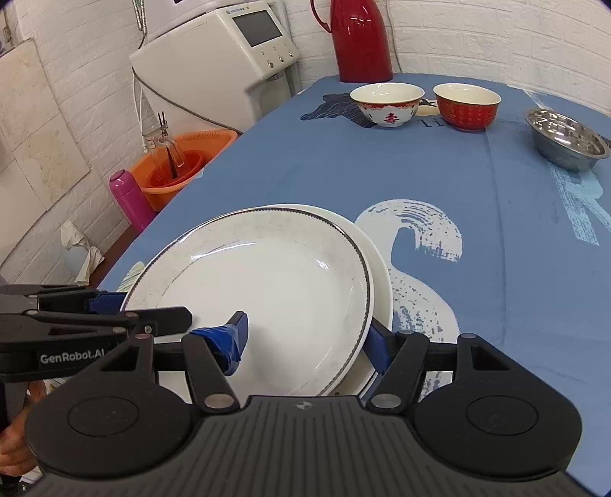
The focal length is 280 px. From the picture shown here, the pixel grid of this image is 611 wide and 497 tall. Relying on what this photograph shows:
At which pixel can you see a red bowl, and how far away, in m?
[465, 104], 0.308 m

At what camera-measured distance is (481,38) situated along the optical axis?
0.461 m

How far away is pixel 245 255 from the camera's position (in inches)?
7.71

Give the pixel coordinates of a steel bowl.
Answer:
(564, 141)

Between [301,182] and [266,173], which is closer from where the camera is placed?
[301,182]

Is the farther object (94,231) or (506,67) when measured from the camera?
(94,231)

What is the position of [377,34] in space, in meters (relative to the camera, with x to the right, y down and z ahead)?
(0.171, -0.509, 0.520)

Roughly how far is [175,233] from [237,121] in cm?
50.0

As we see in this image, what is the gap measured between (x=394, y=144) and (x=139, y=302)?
1.156 ft

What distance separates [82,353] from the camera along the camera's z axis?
8.8cm

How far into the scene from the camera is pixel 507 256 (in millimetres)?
201

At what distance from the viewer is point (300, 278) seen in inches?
6.62

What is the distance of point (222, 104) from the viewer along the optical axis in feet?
2.221

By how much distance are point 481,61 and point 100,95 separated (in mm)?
1132

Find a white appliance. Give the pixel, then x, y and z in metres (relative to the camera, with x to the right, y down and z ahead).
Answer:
(228, 57), at (-0.183, -0.461, 0.557)

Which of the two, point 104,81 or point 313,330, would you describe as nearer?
point 313,330

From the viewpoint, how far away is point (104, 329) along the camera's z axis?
0.110m

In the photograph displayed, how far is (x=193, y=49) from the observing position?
559 mm

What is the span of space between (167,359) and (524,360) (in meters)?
0.210

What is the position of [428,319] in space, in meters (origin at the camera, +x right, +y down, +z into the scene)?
(0.088, 0.050, 0.186)
